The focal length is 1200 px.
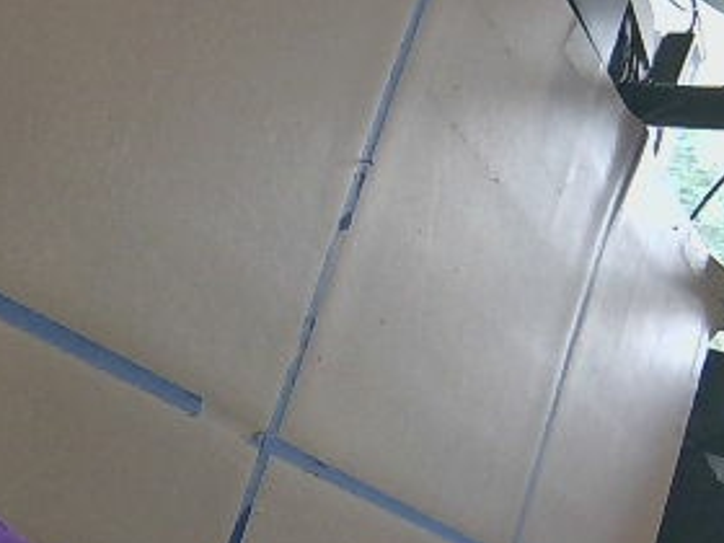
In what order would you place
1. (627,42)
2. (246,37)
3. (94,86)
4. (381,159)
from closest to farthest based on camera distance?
(94,86) < (246,37) < (381,159) < (627,42)

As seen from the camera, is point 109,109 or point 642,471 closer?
point 109,109

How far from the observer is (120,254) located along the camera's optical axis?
1.769 ft

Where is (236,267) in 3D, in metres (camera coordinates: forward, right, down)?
(0.618, -0.065, -0.002)

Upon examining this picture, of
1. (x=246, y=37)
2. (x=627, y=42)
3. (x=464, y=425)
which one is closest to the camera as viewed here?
(x=246, y=37)

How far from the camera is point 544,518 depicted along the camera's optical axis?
3.485ft

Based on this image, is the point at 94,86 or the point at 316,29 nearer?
the point at 94,86

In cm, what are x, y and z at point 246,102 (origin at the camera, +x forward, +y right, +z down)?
(60.5, -5.8, -8.6)

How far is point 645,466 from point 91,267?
0.887m

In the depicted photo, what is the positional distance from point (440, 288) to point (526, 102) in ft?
0.546

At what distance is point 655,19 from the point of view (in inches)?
56.06

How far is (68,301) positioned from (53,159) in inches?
2.53

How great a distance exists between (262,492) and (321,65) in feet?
0.783

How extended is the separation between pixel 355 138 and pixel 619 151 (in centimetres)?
43.9

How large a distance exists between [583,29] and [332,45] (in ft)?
1.182

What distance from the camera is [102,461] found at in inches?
21.70

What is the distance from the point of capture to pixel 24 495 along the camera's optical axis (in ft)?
1.674

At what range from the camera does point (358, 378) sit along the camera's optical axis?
2.448ft

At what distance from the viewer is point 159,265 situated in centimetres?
56.4

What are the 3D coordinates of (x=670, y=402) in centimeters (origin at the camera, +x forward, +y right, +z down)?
(133.5, 32.3, 13.8)

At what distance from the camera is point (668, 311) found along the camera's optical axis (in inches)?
50.29

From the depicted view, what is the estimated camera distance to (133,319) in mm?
555

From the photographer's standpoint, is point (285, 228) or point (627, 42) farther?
point (627, 42)
